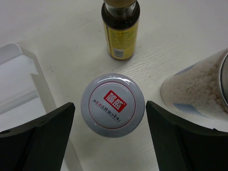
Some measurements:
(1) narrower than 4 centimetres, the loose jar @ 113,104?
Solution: no
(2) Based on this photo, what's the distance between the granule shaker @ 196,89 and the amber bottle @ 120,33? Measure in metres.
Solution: roughly 0.088 metres
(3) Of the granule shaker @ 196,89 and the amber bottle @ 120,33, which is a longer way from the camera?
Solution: The amber bottle is deeper.
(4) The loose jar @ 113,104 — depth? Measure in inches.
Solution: Somewhere near 4.8 inches.
